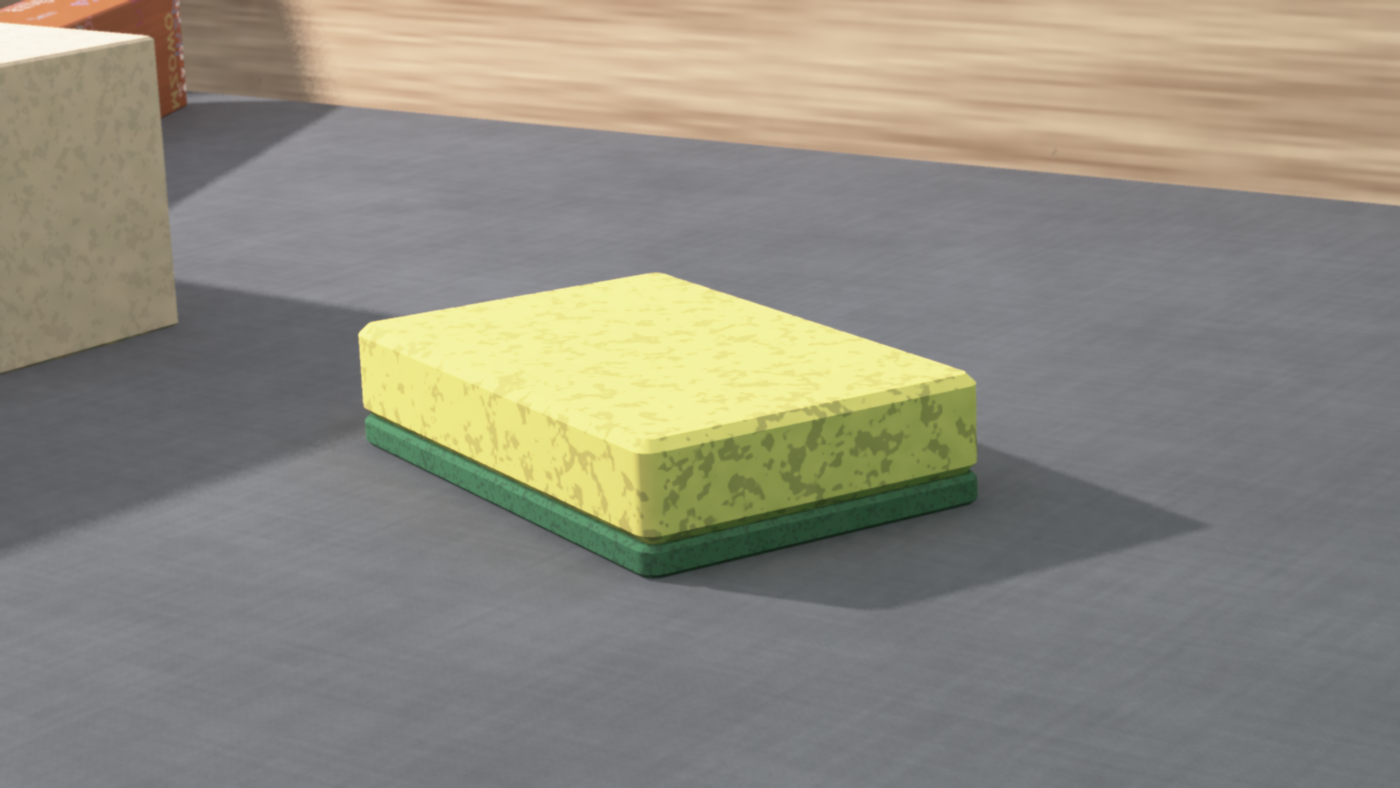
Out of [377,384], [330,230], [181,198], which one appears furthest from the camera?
[181,198]

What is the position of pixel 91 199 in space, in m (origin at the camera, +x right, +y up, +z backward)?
(-0.141, 0.045, -0.680)

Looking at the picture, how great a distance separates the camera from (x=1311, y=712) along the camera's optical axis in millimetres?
441

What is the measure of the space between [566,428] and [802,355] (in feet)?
0.183

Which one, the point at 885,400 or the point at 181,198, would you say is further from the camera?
the point at 181,198

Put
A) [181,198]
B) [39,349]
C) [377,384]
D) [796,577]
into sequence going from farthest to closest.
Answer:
[181,198]
[39,349]
[377,384]
[796,577]

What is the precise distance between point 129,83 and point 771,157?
0.257 metres

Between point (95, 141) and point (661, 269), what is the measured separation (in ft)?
0.490

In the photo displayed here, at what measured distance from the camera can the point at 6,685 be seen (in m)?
0.472

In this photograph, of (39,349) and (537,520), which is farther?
(39,349)

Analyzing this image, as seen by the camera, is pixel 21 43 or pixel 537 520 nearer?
pixel 537 520

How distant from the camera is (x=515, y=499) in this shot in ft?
1.795

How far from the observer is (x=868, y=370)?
1.789 feet

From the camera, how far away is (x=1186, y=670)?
1.508 feet

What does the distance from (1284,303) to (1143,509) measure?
16.4cm

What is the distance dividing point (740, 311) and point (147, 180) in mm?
174

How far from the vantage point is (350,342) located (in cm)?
68.5

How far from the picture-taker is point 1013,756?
0.428 meters

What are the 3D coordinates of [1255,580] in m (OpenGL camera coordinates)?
(0.095, -0.032, -0.499)

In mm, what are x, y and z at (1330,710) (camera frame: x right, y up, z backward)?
(95, -48, -441)

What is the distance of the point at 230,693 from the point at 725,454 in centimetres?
9.9

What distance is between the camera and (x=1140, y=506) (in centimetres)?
54.2

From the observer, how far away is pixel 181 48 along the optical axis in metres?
1.014
